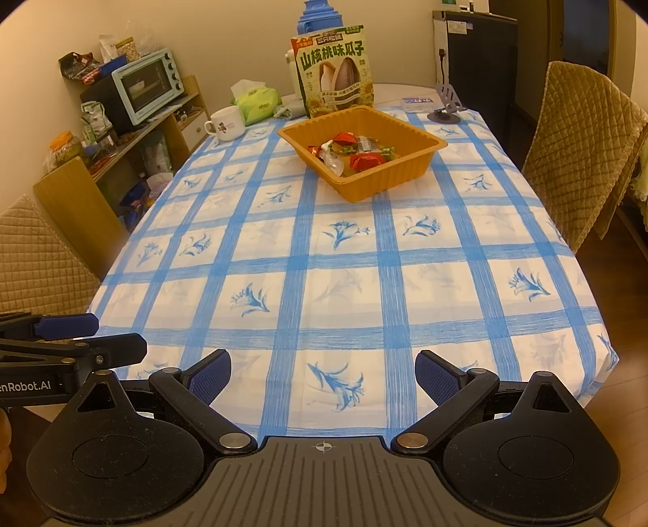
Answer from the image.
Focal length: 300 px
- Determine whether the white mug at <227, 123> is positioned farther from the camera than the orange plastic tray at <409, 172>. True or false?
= true
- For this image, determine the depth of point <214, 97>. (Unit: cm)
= 136.0
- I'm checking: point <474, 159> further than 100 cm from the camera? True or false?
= false
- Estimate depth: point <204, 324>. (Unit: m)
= 0.367
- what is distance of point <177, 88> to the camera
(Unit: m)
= 1.220
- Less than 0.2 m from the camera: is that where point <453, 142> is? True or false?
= false
